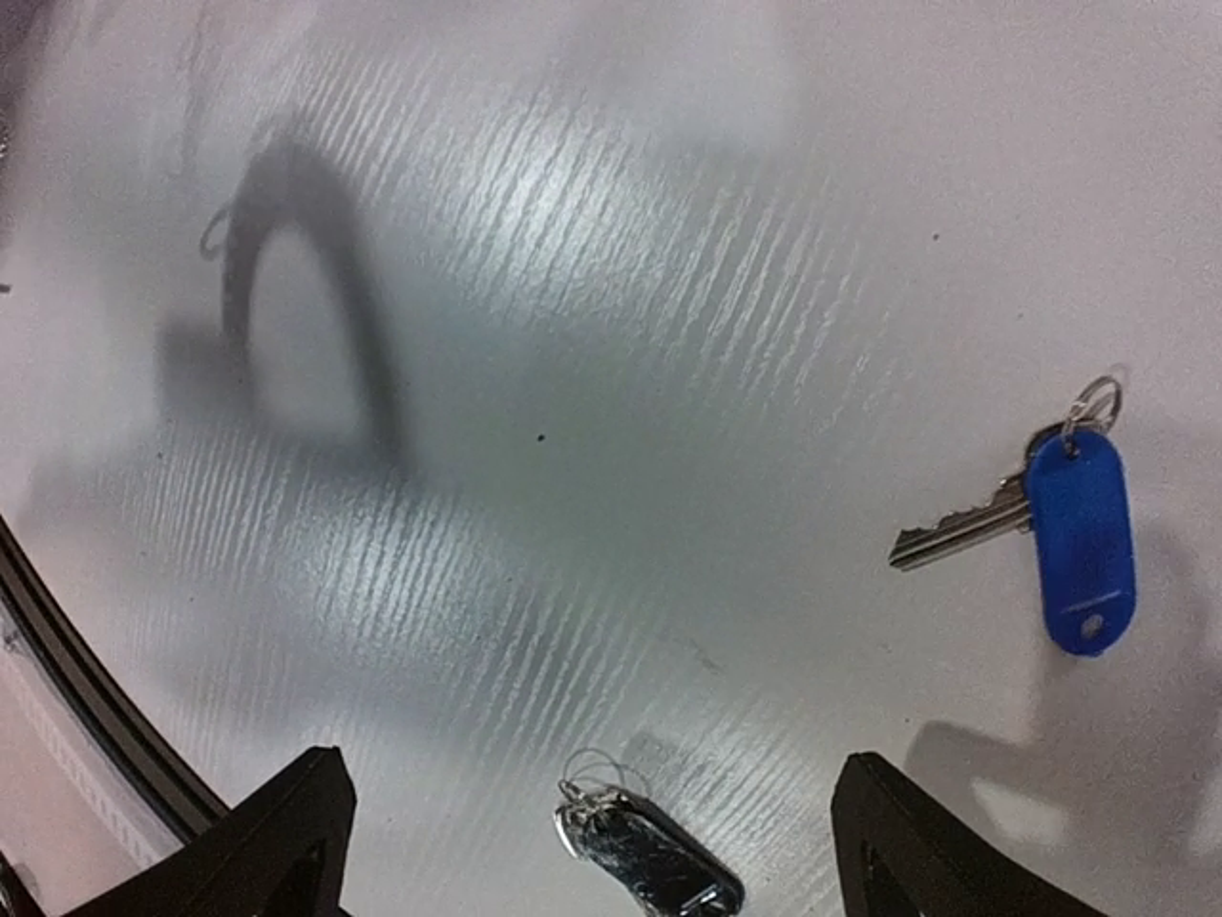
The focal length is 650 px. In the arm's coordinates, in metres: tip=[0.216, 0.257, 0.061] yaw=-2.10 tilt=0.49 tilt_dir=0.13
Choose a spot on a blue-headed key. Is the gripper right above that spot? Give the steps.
Blue-headed key: pixel (1066, 495)
Where the gripper would land: (663, 684)
Offset right in the image ≈ 0.081 m
Offset up in the image ≈ 0.044 m
Image right, in the arm's axes = (cos(yaw), sin(yaw)) = (cos(-2.10), sin(-2.10)) = (-0.505, -0.863)
Image up, in the arm's axes = (-sin(yaw), cos(yaw)) = (0.863, -0.505)
Move = offset right · image right + offset up · image up = 0.081 · (-0.505, -0.863) + 0.044 · (0.863, -0.505) = (-0.003, -0.092) m
Goal = tip + move = (0.216, 0.257) + (-0.003, -0.092) = (0.213, 0.165) m
Length of the move = √((-0.003)² + (-0.092)²) = 0.092 m
Lined up (within 0.02 m)? 0.092 ≥ 0.02, so no
